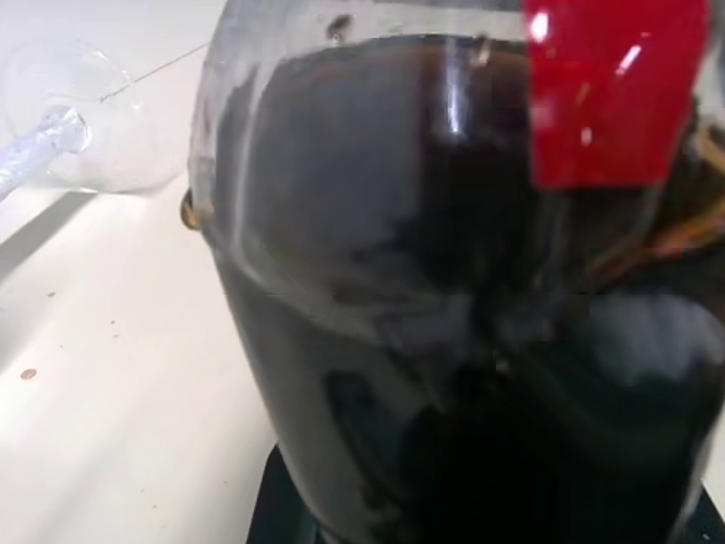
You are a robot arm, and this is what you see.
The picture puts pixel (232, 374) at a depth of 19 cm.
From where the picture was taken, pixel (146, 429) is about 17 cm away.
Relative to the camera, pixel (142, 381) sits at a depth of 19 cm.
Pixel (83, 183) is at a depth of 28 cm.
Seen from the camera, pixel (51, 206) lies at a depth of 27 cm.
Pixel (142, 381) and pixel (3, 365) sit about 5 cm from each other.
